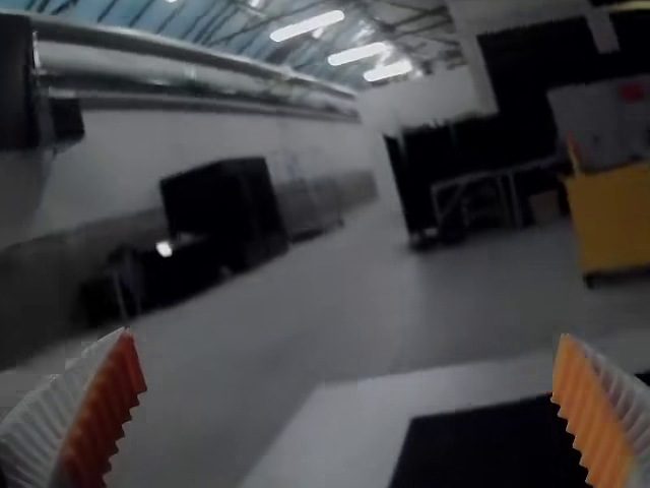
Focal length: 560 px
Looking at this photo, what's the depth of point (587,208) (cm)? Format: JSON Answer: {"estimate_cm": 360.0}
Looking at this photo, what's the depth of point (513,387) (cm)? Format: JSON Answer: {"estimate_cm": 96.7}
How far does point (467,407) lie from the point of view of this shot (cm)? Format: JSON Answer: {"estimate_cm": 94.2}
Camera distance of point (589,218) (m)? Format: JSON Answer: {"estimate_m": 3.611}
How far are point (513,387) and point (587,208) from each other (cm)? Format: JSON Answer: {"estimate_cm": 301.6}
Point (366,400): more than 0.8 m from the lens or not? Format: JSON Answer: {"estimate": true}
